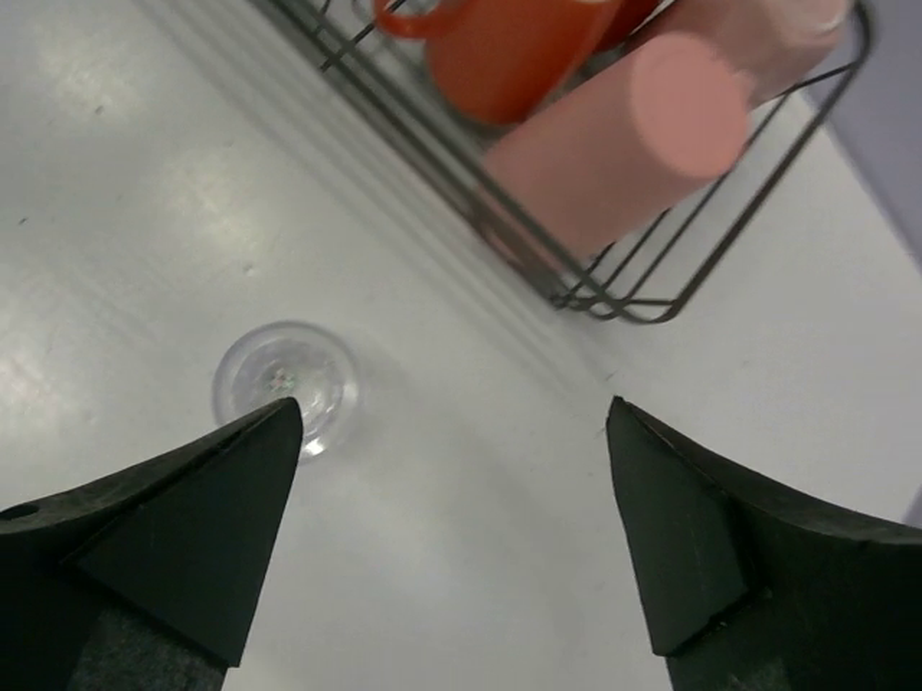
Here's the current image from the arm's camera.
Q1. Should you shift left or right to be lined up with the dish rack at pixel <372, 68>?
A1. left

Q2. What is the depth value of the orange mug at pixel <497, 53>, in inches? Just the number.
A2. 11.0

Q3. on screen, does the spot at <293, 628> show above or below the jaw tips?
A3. below

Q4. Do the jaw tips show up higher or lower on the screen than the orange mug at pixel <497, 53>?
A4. lower

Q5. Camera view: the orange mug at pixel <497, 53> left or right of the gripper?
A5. right

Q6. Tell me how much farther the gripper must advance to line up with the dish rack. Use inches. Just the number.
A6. 9.0

